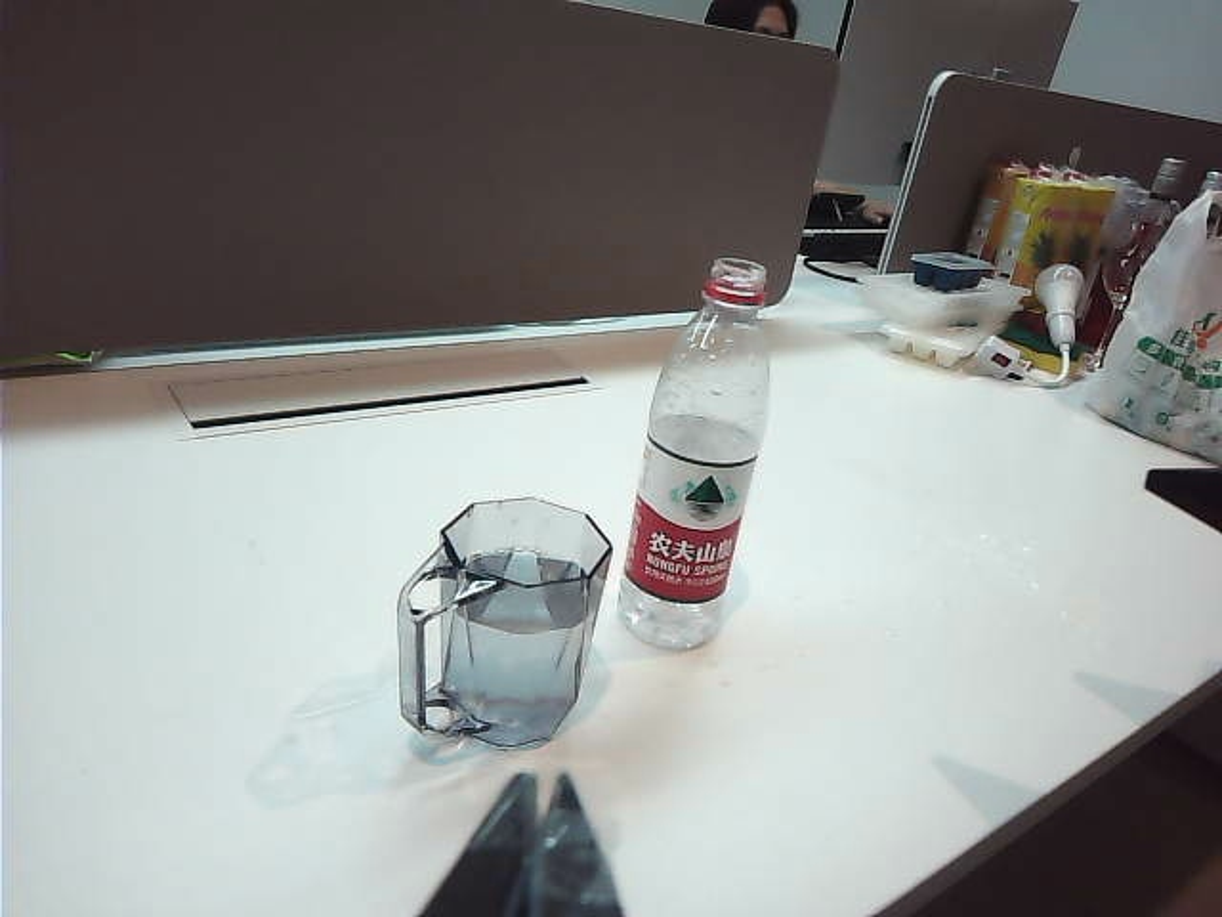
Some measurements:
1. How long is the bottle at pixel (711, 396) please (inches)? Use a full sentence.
Measured along its longest side, the bottle at pixel (711, 396) is about 9.0 in.
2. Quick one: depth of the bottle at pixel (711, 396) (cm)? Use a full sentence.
In camera coordinates, the bottle at pixel (711, 396) has a depth of 45.7 cm.
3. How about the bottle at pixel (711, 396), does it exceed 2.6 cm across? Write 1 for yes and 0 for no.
1
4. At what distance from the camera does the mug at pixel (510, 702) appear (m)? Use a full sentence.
The mug at pixel (510, 702) lies at roughly 0.423 m from the camera.
